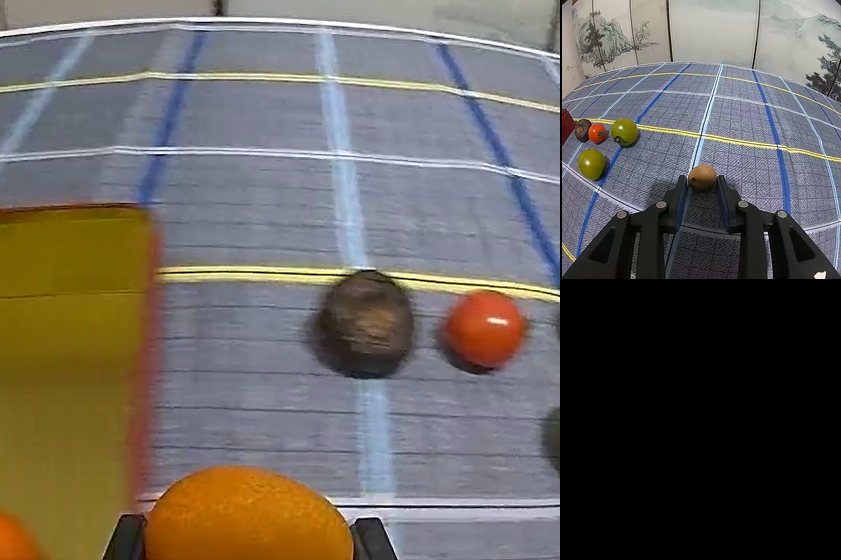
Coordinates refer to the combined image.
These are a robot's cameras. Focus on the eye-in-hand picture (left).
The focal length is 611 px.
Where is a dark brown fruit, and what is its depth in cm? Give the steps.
Pixel: (365, 322)
Edge pixels: (365, 270), (365, 373)
Size in the image = 373 - 270 = 103 px
True size ~ 3.9 cm
Distance from the camera = focal length * true size / size in the image = 611 * 3.9 / 103 = 23.1 cm
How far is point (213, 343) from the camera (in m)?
0.244
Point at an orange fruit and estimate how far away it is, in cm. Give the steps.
Pixel: (249, 557)
Edge pixels: (144, 555), (352, 555)
Size in the image = 352 - 144 = 208 px
True size ~ 3.7 cm
Distance from the camera = focal length * true size / size in the image = 611 * 3.7 / 208 = 10.9 cm
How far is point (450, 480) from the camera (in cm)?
20.4
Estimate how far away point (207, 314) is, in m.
0.255
